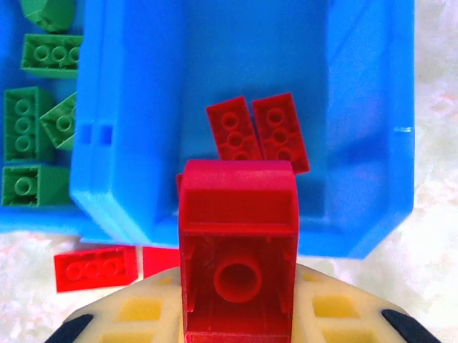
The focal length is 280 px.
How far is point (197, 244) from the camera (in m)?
0.07
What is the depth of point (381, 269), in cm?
22.9
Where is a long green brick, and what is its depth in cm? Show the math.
Pixel: (50, 55)
Edges: (50, 77), (52, 34)
Apparent size = √((52 - 50)² + (77 - 34)²) = 43 px
Real size ≈ 3.6 cm
Depth = focal length · real size / apparent size = 280 · 3.6 / 43 = 23.4 cm
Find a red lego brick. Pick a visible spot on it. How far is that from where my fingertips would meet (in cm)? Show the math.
Where the fingertips would meet: pixel (236, 280), depth ≈ 9.3 cm
Red lego brick: pixel (275, 116), depth ≈ 22.1 cm
Ahead = object depth - fingertip depth = 22.1 - 9.3 = 12.8 cm
Right of the fingertips ≈ 3.4 cm
Down from the fingertips ≈ -8.1 cm
Total distance = √(ahead² + right² + down²) = √(12.8² + 3.4² + (-8.1)²) = 15.5 cm
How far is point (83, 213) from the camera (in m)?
0.21
